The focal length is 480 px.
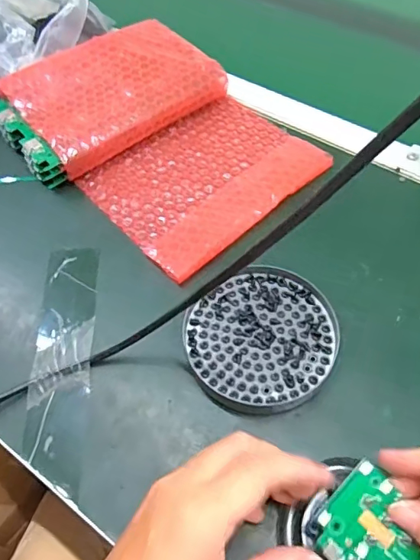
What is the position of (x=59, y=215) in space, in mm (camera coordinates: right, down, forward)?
(-141, -61, 452)

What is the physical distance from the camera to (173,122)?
50.6cm

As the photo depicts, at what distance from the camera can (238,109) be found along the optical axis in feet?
1.72

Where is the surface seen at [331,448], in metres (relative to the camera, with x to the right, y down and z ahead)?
(0.084, 0.115, 0.333)

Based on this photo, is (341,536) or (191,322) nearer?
(341,536)

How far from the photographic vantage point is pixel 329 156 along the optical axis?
0.47 meters

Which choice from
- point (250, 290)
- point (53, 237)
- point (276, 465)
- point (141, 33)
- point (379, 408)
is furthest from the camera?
point (141, 33)

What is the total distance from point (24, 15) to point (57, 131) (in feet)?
0.67

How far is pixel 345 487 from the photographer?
11.01 inches

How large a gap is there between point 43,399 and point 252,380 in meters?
0.15

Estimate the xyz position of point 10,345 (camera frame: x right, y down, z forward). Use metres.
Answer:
(-0.160, 0.052, 0.387)

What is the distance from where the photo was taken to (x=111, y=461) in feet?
1.08

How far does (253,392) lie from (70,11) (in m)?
0.45

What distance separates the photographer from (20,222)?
44.8cm

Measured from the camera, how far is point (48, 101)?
1.589ft

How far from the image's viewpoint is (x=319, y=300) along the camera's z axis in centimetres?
38.0

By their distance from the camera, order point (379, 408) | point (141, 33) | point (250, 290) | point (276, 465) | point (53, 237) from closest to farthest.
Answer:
point (276, 465) < point (379, 408) < point (250, 290) < point (53, 237) < point (141, 33)

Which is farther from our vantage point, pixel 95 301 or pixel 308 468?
pixel 95 301

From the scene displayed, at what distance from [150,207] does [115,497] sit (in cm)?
25.0

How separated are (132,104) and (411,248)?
299 mm

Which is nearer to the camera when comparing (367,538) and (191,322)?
(367,538)

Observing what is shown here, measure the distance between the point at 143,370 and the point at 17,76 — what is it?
333 millimetres

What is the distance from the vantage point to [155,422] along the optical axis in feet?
1.13
